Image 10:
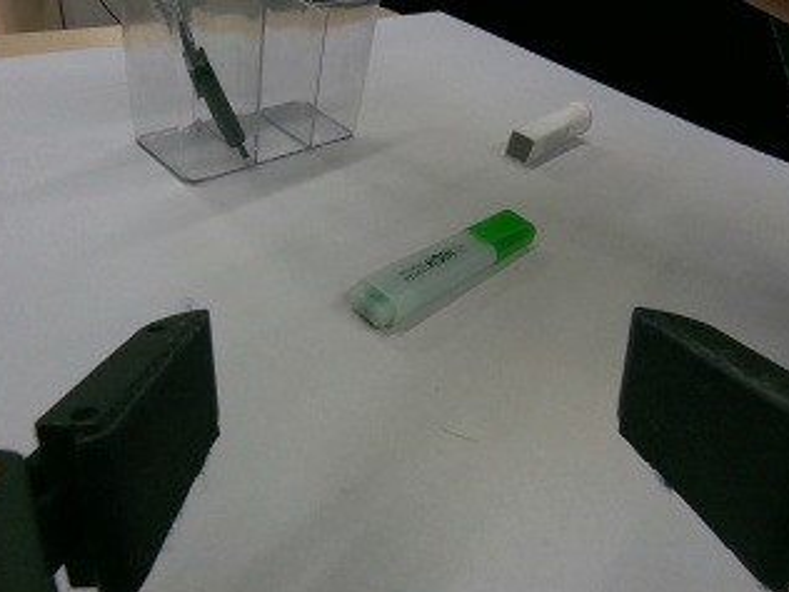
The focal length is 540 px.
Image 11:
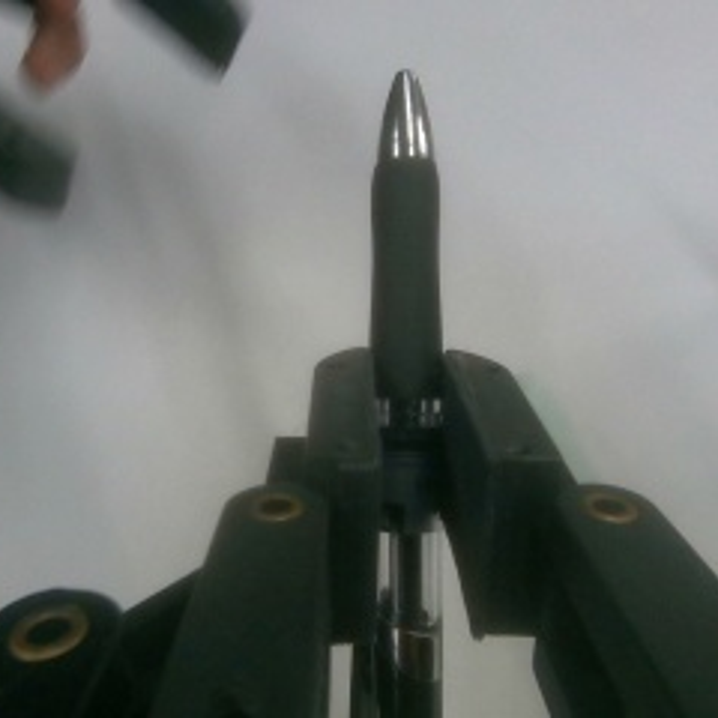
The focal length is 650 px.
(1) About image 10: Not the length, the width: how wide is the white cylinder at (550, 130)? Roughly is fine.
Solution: About 3 centimeters.
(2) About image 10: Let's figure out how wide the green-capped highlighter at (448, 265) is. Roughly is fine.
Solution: roughly 2 centimeters
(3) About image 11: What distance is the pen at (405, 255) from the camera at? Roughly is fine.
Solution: Depth: 9 centimeters.
